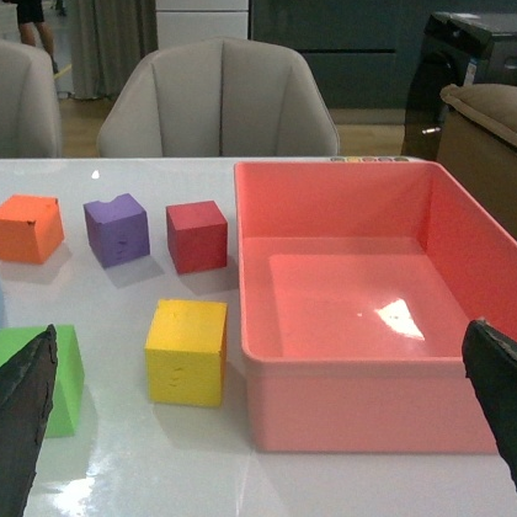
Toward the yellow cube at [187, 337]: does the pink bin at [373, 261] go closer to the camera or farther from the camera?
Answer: closer
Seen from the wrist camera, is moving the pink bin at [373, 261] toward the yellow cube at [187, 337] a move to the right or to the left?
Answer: left
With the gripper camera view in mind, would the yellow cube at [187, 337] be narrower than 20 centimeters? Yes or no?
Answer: yes
